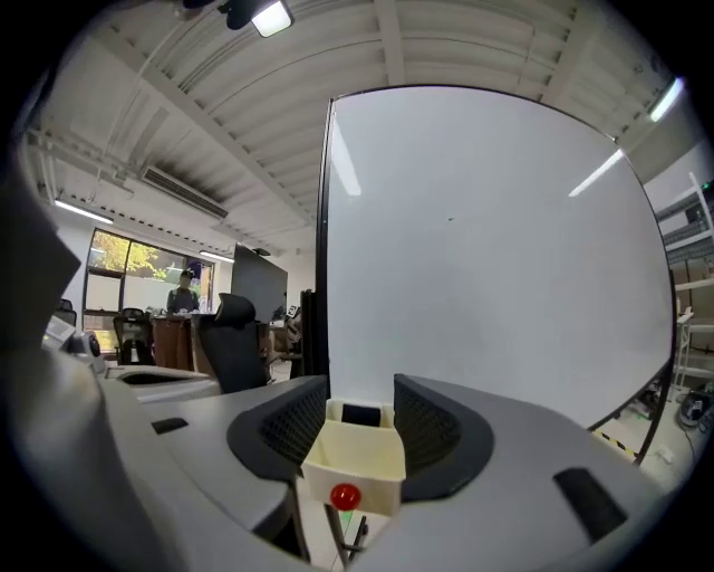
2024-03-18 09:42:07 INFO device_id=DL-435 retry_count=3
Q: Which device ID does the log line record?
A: DL-435
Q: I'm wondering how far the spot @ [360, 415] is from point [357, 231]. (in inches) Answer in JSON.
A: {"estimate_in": 10.5}
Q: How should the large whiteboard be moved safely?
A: Hold its frame and move it slowly
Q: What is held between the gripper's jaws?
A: A cream-coloured plastic container-like object
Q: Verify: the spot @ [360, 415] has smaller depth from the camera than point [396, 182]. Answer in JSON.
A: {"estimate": true}
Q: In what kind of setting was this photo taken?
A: It was taken indoors, in an office or workshop space with a white ceiling and a window.
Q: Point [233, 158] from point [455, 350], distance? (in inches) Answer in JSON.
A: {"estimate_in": 80.9}
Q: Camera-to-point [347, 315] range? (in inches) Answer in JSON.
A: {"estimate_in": 9.5}
